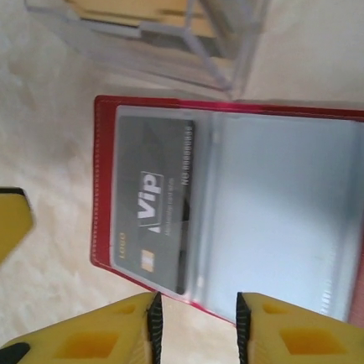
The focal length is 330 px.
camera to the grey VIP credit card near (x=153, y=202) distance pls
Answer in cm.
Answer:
17.2
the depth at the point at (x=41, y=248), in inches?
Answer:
10.1
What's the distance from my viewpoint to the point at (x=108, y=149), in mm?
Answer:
195
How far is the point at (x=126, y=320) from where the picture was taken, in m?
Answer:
0.074
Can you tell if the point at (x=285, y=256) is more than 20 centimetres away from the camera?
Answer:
No.
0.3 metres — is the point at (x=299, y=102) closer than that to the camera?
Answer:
Yes.
